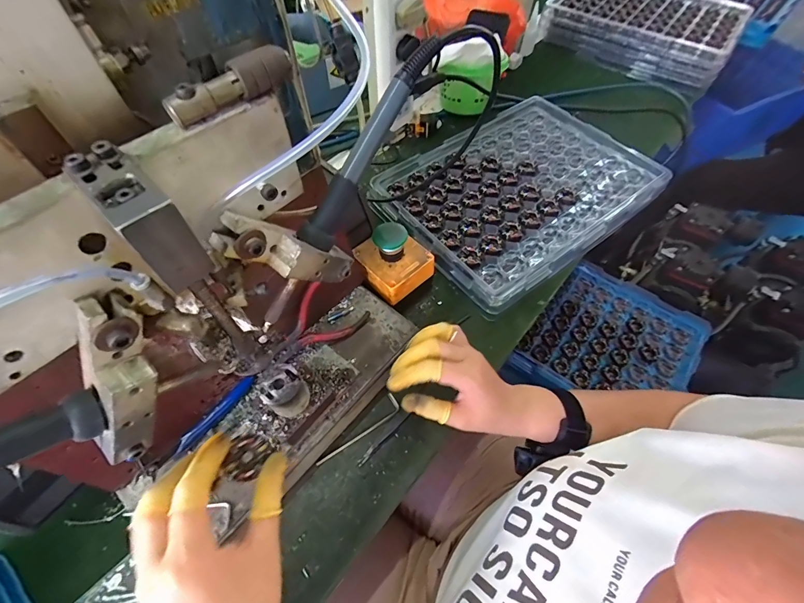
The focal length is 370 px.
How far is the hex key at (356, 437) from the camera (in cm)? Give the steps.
Opposite edges: (318, 466), (393, 394)
Physical size ≈ 11.0 cm
Apparent size = √((393 - 318)² + (466 - 394)²) = 104 px
Distance from the camera = focal length · physical size / apparent size = 370 · 11.0 / 104 = 39.1 cm
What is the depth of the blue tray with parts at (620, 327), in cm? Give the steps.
Opposite edges: (524, 334), (710, 333)
Physical size ≈ 34.4 cm
Apparent size = √((710 - 524)² + (334 - 333)²) = 186 px
Distance from the camera = focal length · physical size / apparent size = 370 · 34.4 / 186 = 68.4 cm
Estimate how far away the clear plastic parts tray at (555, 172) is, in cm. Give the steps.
Opposite edges: (450, 281), (641, 153)
Physical size ≈ 34.8 cm
Apparent size = √((641 - 450)² + (281 - 153)²) = 230 px
Distance from the camera = focal length · physical size / apparent size = 370 · 34.8 / 230 = 56.0 cm
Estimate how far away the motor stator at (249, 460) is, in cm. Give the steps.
Opposite edges: (228, 450), (277, 450)
Physical size ≈ 3.4 cm
Apparent size = 277 - 228 = 49 px
Distance from the camera = focal length · physical size / apparent size = 370 · 3.4 / 49 = 25.7 cm
